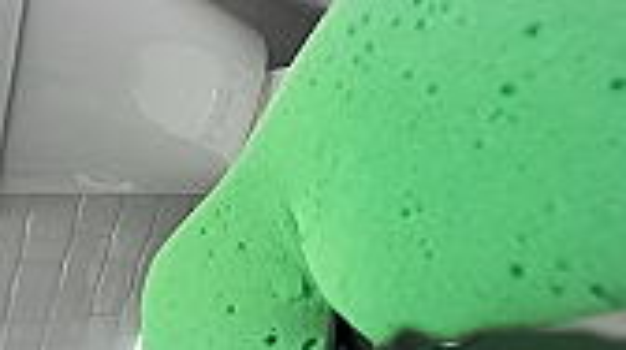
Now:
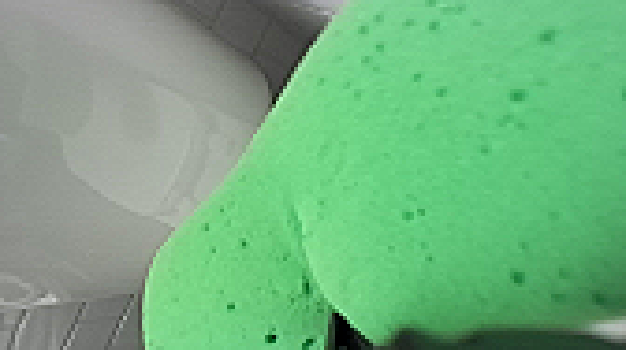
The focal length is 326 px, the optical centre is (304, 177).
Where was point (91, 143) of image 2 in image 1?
[156, 74]
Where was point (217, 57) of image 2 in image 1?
[227, 21]
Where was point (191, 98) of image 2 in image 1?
[212, 47]
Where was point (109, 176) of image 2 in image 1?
[167, 96]
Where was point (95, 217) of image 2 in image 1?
[161, 124]
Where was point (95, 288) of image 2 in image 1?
[162, 179]
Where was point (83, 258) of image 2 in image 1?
[155, 153]
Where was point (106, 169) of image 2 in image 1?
[165, 91]
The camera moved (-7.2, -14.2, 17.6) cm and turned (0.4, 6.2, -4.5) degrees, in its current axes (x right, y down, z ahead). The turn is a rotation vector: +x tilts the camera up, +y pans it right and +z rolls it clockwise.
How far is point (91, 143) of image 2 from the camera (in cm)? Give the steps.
Same point in image 1: (156, 74)
Lens distortion: small
Without the rotation = (156, 74) rotated by (-0.4, -6.2, 4.5) degrees = (121, 57)
Parallax in y = 57 - 143 = -86 px
Pixels from centre = 57 - 177 = -120 px
Depth = (focal length · move down - pixels from centre · move ahead) / parallax = (326 · (-14.2) - (-120) · 17.6) / (-86) = (-4629.2 - (-2112)) / (-86) = -2517.2 / (-86) = 29.3 cm
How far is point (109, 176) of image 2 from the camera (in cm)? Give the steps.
Same point in image 1: (167, 96)
Lens distortion: small
Without the rotation = (167, 96) rotated by (-0.4, -6.2, 4.5) degrees = (131, 82)
Parallax in y = 82 - 176 = -94 px
Pixels from centre = 82 - 177 = -95 px
Depth = (focal length · move down - pixels from centre · move ahead) / parallax = (326 · (-14.2) - (-95) · 17.6) / (-94) = (-4629.2 - (-1672)) / (-94) = -2957.2 / (-94) = 31.5 cm
